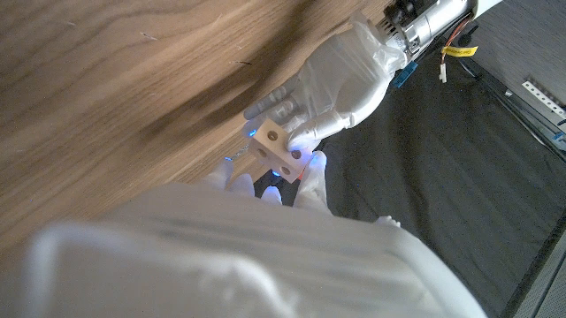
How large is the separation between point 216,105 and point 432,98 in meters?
0.94

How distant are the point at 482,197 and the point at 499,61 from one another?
170.2 centimetres

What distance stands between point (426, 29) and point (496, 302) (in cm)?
84.5

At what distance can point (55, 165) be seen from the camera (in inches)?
7.08

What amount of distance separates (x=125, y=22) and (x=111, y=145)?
11.8cm

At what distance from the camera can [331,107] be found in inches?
9.24

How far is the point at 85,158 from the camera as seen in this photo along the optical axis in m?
0.20

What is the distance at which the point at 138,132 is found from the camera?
0.711 feet

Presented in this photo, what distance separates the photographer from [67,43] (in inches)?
5.17

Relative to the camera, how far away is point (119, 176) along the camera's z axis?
24.1cm

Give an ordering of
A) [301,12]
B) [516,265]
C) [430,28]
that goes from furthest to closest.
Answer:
[516,265] > [301,12] > [430,28]

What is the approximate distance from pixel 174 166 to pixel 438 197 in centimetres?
83.8

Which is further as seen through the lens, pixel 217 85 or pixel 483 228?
pixel 483 228

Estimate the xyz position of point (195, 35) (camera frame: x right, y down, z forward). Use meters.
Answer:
(-0.086, -0.113, 0.184)

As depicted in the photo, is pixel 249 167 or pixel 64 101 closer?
pixel 64 101

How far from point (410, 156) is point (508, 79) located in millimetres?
1857

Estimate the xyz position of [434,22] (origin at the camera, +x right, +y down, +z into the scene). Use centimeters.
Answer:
(16.4, -14.6, 21.7)

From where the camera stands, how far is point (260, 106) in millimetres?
264

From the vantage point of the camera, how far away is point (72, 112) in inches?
6.32

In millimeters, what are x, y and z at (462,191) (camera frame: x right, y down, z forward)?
(654, 88, 728)

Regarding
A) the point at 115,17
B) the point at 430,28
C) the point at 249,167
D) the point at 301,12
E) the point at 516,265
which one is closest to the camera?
the point at 115,17

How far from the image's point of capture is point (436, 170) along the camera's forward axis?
0.75 m

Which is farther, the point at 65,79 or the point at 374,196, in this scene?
the point at 374,196
